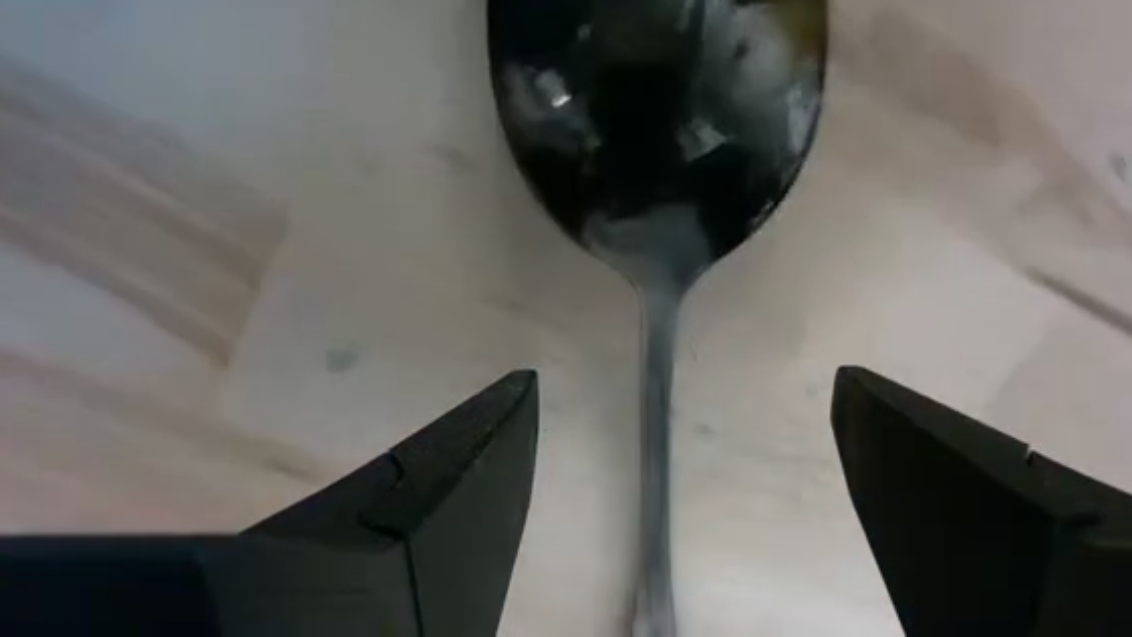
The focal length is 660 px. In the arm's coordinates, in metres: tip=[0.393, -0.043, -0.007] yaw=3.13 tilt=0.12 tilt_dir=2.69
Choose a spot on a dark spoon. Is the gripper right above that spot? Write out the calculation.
Dark spoon: at (655, 95)
Where the gripper would land: (682, 369)
Error right in the image ≈ -0.006 m
Error up in the image ≈ 0.049 m
Image right, in the arm's axes = (cos(yaw), sin(yaw)) = (cos(3.13), sin(3.13)) = (-1.000, 0.012)
Image up, in the arm's axes = (-sin(yaw), cos(yaw)) = (-0.012, -1.000)
Move = error right * image right + error up * image up = -0.006 * (-1.000, 0.012) + 0.049 * (-0.012, -1.000) = (0.005, -0.049) m
Target = tip + move = (0.393, -0.043) + (0.005, -0.049) = (0.398, -0.092) m
Distance to move = sqrt(0.005^2 + (-0.049)^2) = 0.049 m
Lined up (within 0.02 m)? 0.049 >= 0.02, so no
